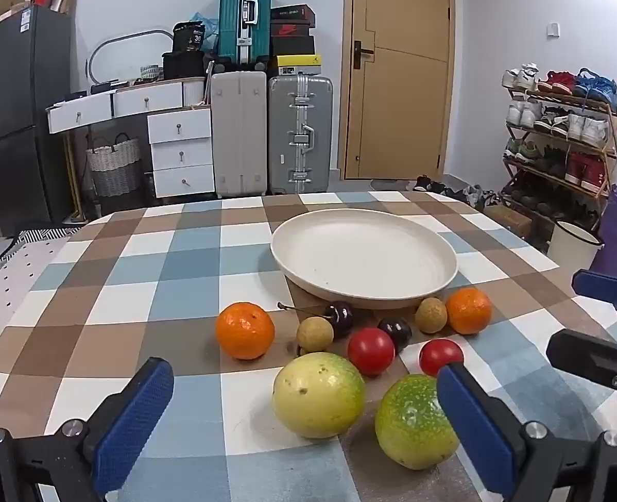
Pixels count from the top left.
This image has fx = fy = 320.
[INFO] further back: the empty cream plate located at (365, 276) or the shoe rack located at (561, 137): the shoe rack
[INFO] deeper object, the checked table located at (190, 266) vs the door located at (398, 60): the door
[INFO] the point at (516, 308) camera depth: 1.0 feet
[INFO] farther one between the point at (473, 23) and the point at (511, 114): the point at (473, 23)
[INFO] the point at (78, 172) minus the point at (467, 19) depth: -1.3 feet
